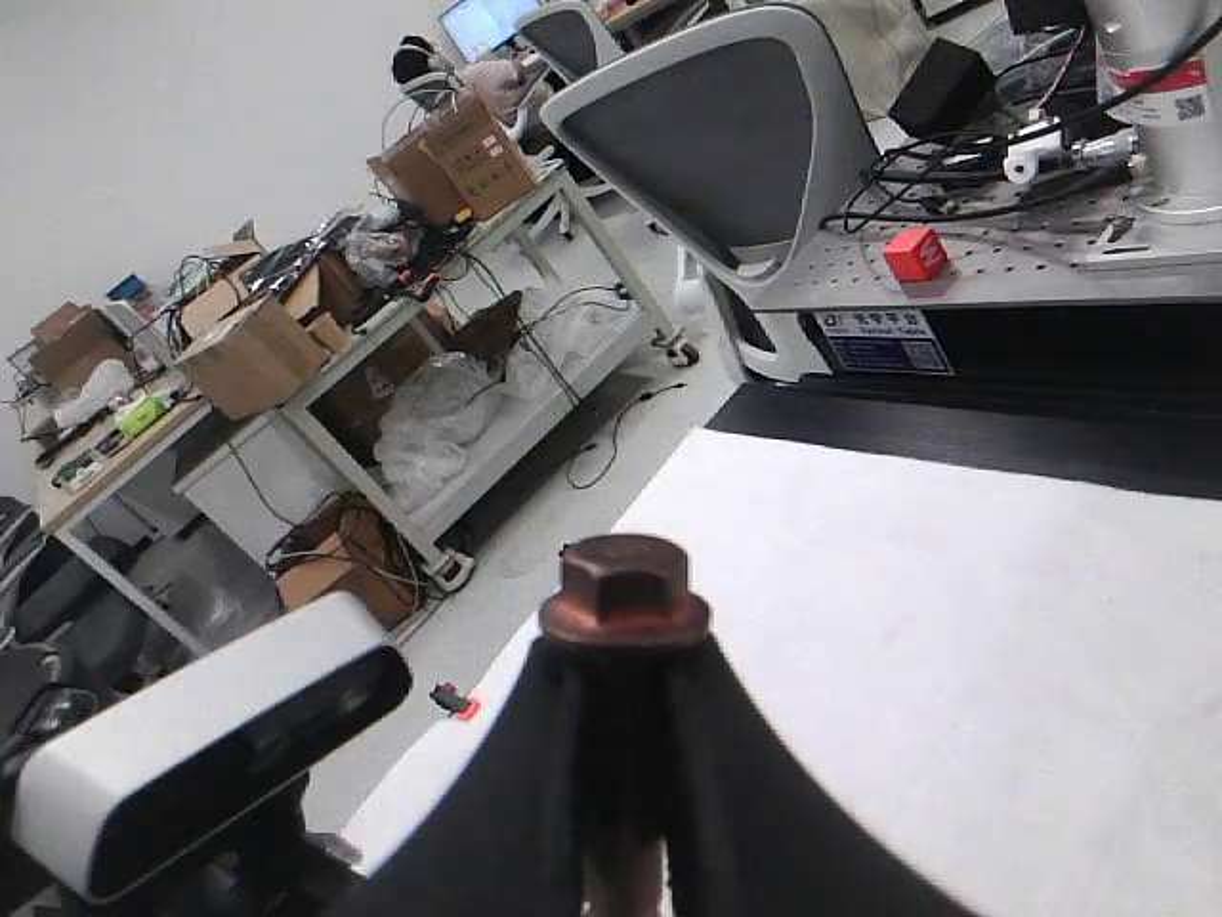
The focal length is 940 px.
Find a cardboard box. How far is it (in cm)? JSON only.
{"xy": [256, 358], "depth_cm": 193.3}
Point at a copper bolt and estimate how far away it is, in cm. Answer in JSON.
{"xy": [621, 597], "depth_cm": 9.8}
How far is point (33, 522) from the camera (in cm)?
269.3
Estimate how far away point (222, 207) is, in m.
3.335
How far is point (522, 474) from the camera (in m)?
2.387
